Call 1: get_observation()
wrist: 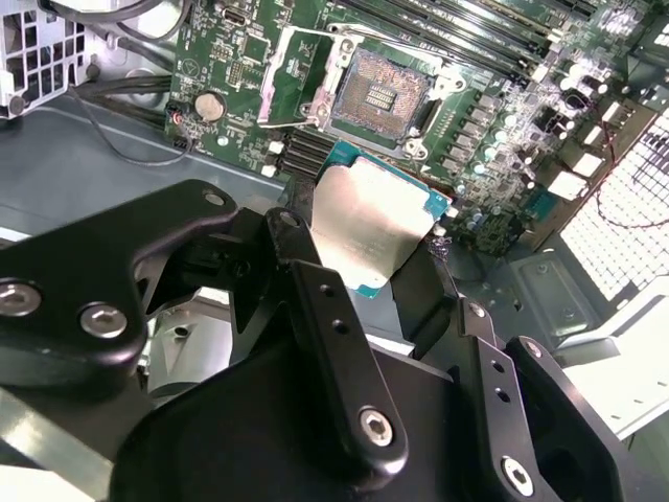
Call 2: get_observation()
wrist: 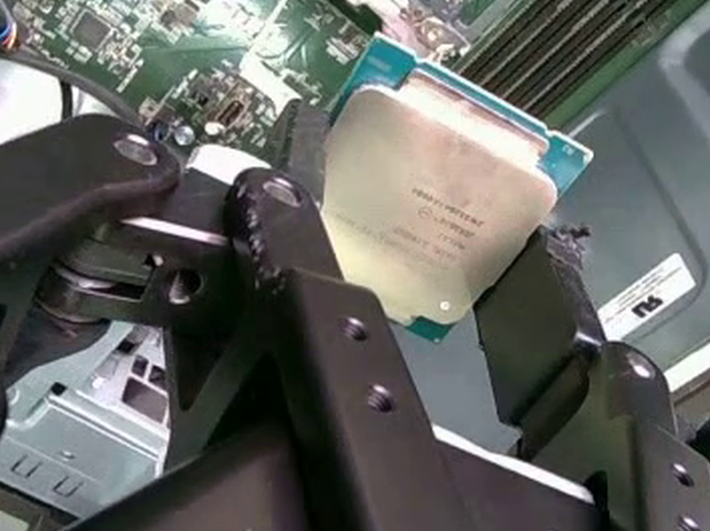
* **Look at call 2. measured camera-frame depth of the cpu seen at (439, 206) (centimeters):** 15
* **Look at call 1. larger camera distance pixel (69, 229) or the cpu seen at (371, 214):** cpu seen at (371, 214)
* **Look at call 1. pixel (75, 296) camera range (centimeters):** 6
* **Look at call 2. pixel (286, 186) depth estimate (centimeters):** 11
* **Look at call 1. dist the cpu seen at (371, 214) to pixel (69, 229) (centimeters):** 9
